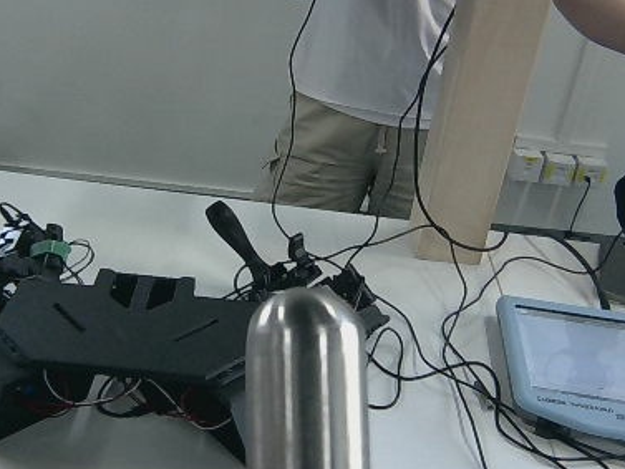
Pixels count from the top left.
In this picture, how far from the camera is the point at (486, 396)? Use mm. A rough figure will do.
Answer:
approx. 876 mm
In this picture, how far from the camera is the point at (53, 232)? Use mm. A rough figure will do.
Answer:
approx. 867 mm
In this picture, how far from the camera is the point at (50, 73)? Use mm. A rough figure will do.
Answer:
approx. 2336 mm
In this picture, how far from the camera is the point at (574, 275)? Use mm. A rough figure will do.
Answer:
approx. 1138 mm
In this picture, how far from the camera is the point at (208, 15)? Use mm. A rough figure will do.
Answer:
approx. 2252 mm
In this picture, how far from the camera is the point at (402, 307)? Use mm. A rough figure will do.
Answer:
approx. 1014 mm
